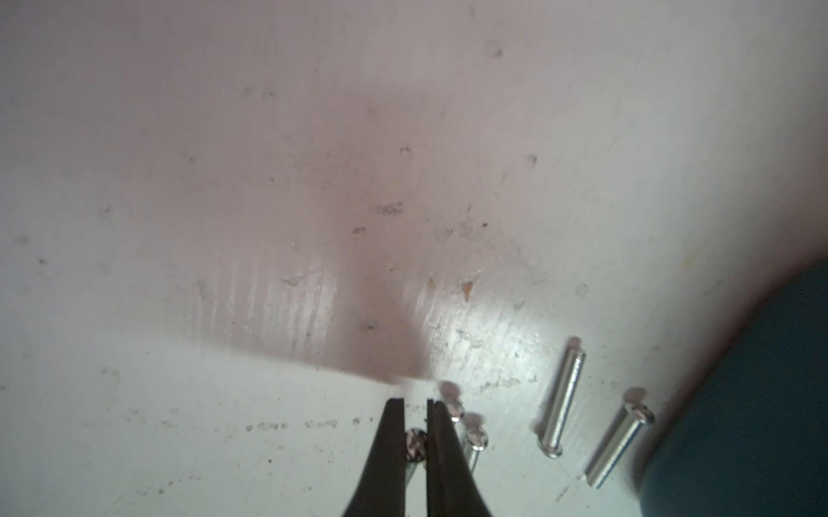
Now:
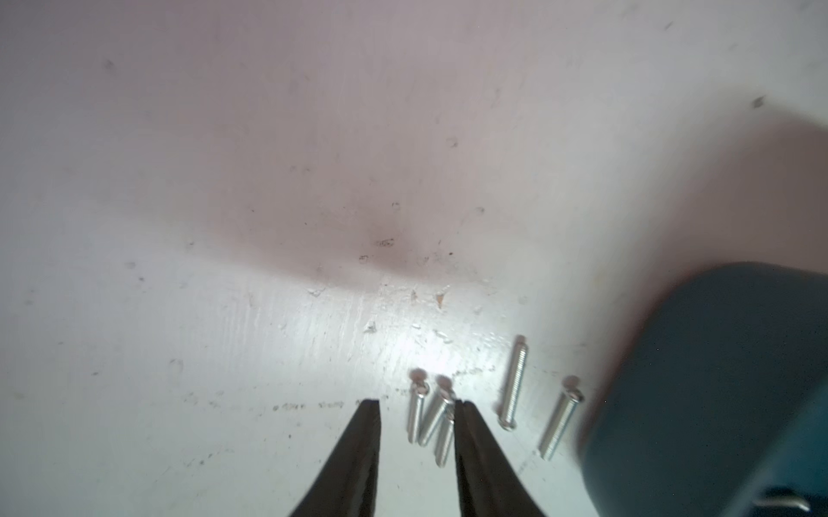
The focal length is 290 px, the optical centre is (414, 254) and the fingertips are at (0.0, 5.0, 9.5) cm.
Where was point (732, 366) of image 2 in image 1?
out of view
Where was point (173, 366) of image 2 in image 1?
[106, 378]
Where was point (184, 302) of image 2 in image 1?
[109, 293]
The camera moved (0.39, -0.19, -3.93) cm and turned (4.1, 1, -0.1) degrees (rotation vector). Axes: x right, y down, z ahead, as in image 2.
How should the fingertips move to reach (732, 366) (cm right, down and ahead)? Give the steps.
Same point in image 1: out of view, so can't triangulate
Estimated depth ≈ 10.3 cm
Right of the camera ≈ 11.4 cm
Down from the camera ≈ 3.8 cm
From the fingertips = (right, down, depth) - fingertips = (11.4, 3.8, 10.3) - (0.0, 5.0, 9.5) = (11.4, -1.2, 0.8) cm
Between the fingers? no
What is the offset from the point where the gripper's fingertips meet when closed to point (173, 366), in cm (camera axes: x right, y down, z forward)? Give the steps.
Same point in image 1: (106, 378)
Lens distortion: small
Without the rotation = (106, 378) rotated by (-4.1, -1, 0.1) degrees = (84, 406)
Parallax in x = 84 - 173 = -89 px
Pixels from centre = 84 - 414 = -330 px
Depth = (focal length * move right - pixels from centre * move ahead) / parallax = (290 * 0.39 - (-330) * (-3.93)) / (-89) = (113.1 - 1296.9) / (-89) = -1183.8 / (-89) = 13.3 cm
Right of the camera ≈ -11.1 cm
Down from the camera ≈ 4.9 cm
From the fingertips = (right, down, depth) - fingertips = (-11.1, 4.9, 13.3) - (0.0, 5.0, 9.5) = (-11.1, -0.1, 3.8) cm
Between the fingers? no
